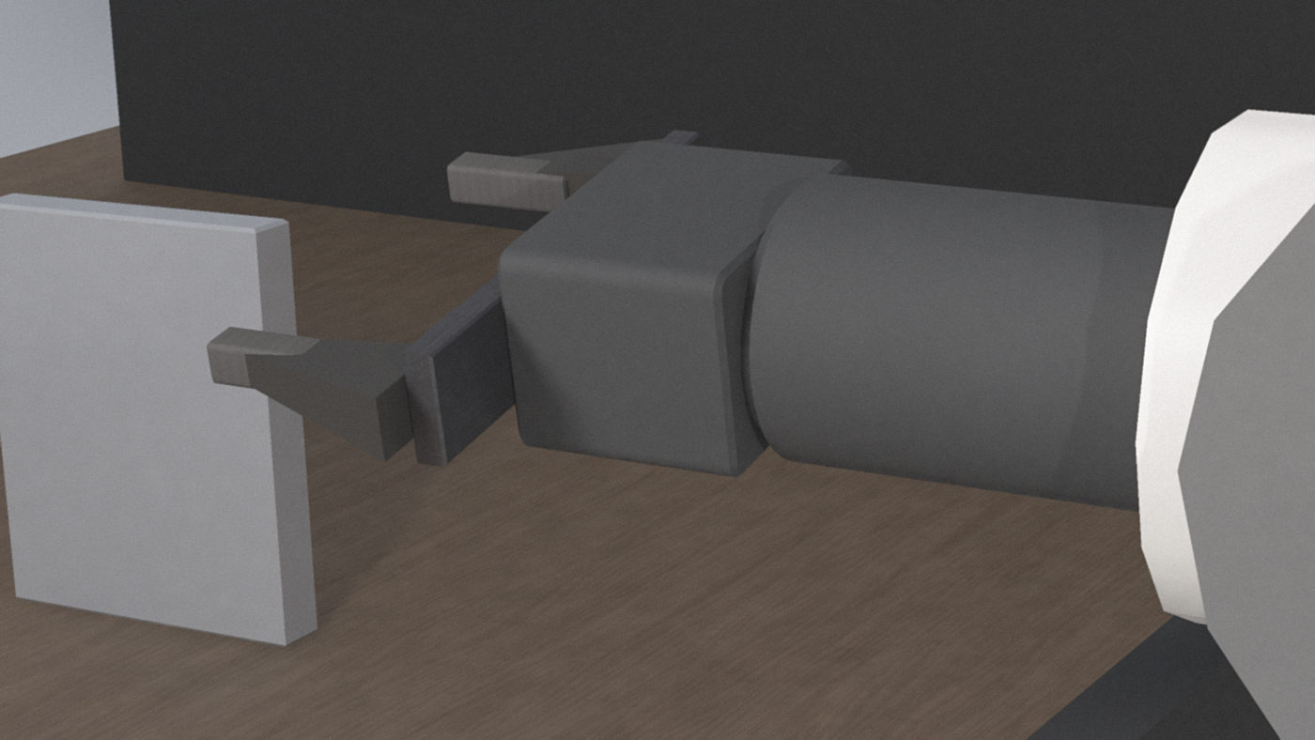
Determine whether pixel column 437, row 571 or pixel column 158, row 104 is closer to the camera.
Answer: pixel column 437, row 571
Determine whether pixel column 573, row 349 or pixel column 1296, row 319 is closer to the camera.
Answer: pixel column 1296, row 319
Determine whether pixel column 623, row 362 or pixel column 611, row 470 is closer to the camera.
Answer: pixel column 623, row 362
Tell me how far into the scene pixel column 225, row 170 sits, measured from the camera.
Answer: 17.8 ft
